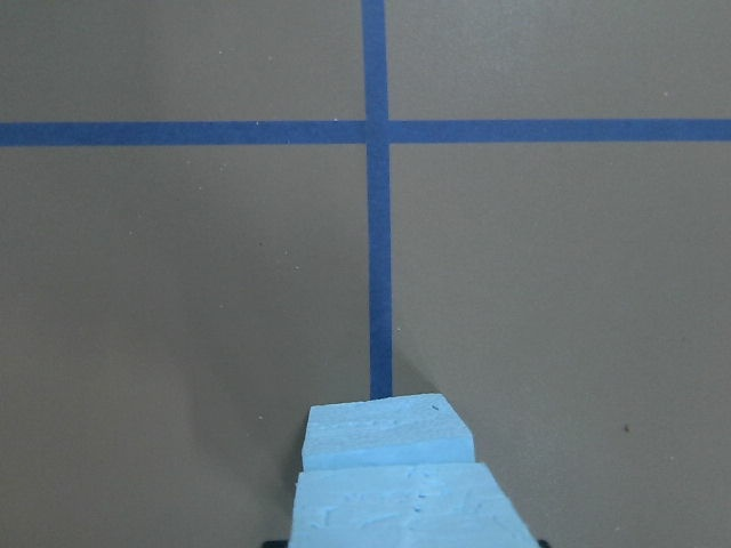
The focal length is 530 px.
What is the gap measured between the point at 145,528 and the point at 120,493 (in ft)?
0.062

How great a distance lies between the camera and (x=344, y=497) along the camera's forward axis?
15.1cm

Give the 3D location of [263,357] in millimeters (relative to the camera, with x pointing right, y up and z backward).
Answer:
(-45, -36, -233)

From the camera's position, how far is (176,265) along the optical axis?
22.9cm

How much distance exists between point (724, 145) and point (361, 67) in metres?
0.169

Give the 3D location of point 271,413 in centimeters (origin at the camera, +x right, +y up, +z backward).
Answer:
(-4.2, -6.1, -23.4)

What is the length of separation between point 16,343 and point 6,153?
0.081 metres

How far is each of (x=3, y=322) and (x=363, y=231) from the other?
0.159m

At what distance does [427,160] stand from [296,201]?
0.060 metres

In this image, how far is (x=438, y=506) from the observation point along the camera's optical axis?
14.5 cm

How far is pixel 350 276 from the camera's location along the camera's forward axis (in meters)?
0.234

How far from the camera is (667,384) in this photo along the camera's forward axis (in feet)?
0.800

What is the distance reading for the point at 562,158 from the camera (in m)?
0.237

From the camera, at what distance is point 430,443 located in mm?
180

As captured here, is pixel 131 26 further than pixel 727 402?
No

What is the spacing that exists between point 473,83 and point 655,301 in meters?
0.129

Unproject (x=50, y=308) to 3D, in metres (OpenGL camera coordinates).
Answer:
(-0.135, -0.014, -0.227)

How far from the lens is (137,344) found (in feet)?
0.753

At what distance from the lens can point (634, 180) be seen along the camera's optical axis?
239 millimetres
